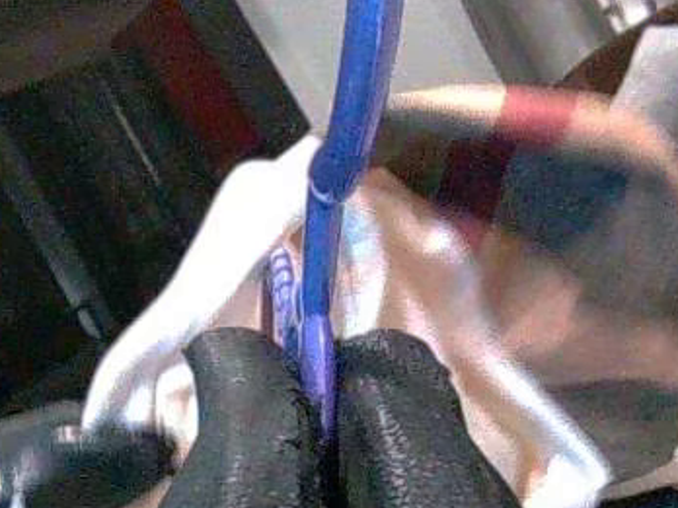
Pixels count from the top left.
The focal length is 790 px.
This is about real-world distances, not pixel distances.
how far away is the point at <254, 374> from the point at <115, 499>
Answer: 14.0 cm
how far away is the point at <404, 485> from the point at <378, 368>
Answer: 2.1 cm
how far away is the point at <195, 343> from the point at <199, 475>
Answer: 2.7 cm
How far off is the point at <404, 485> from whoever took this picture?
Answer: 6.5 cm
I'd like to know which is nearer the camera: the point at <199, 475> or the point at <115, 499>.
Answer: The point at <199, 475>
